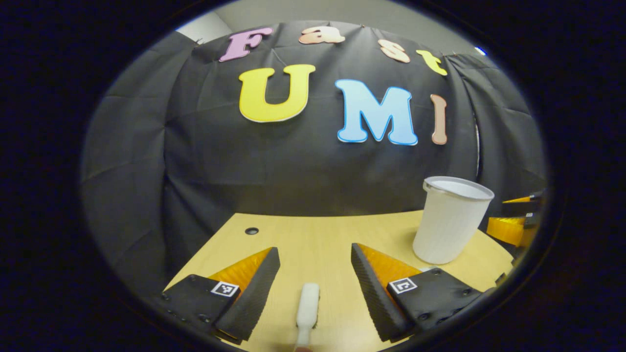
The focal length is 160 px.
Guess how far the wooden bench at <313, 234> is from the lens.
53.7 cm.

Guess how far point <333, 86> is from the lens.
55.6 cm.

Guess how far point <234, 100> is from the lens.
55.7 cm.

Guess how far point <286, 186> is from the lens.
65.0 cm.

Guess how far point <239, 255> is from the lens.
39.1 cm.

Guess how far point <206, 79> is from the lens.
51.7 cm.

